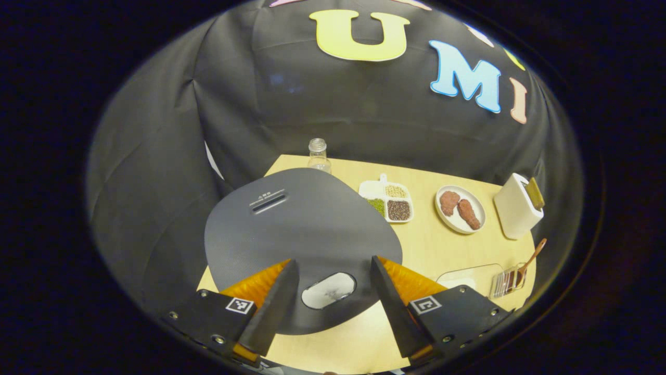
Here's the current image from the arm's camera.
What's the distance to the point seen at (302, 245) from the camera position? Round it. Tell me briefly.
18 centimeters from the camera.
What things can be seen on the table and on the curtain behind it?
There is a large dark board, a clear jar, a divided dish of small foods, a white dish with brown pieces that look like meat, a white box-shaped item, a wooden-handled utensil and colourful letters.
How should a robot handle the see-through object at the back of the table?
Gently, keeping it upright
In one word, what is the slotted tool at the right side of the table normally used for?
Cooking
Looking at this photo, what's the depth of pixel (255, 82)? Round it. Tell me briefly.
About 44 centimeters from the camera.
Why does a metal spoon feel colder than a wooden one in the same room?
Metal conducts heat away faster
